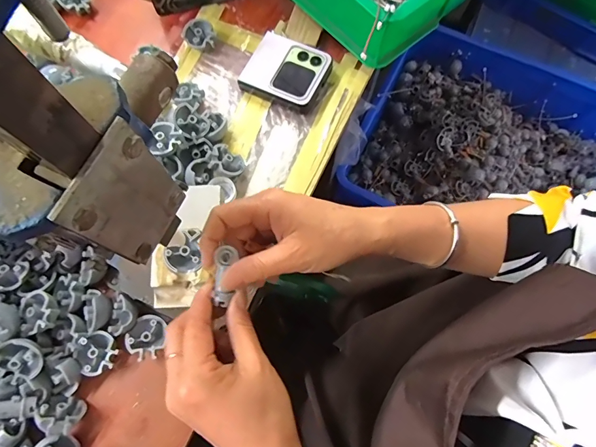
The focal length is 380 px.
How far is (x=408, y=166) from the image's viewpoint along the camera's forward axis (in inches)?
34.12

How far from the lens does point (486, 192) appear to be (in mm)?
809

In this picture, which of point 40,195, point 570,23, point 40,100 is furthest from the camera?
point 570,23

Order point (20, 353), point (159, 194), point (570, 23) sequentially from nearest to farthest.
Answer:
point (159, 194)
point (20, 353)
point (570, 23)

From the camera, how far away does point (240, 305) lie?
0.275 meters

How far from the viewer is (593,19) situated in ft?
3.065

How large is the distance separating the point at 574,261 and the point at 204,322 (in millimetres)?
303

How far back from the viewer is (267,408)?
0.242m

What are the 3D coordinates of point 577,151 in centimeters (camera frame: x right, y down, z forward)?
(70.1, -18.0, 94.8)

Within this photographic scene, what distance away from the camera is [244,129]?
17.03 inches

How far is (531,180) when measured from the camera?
0.876 m

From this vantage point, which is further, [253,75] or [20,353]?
[253,75]

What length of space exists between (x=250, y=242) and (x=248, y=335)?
0.229 feet

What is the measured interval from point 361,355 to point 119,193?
1.009ft

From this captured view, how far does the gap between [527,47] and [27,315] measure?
1292 millimetres

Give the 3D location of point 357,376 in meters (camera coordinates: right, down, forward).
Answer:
(0.062, 0.158, 0.391)

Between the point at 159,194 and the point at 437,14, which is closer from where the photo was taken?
the point at 159,194

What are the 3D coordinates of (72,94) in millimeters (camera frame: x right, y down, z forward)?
(-99, -57, 166)

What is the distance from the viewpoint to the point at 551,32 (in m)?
1.009

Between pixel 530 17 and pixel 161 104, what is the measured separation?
1158 millimetres

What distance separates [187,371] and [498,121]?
35.08 inches

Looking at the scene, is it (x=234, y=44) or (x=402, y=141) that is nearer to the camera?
(x=234, y=44)

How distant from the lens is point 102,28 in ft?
1.596
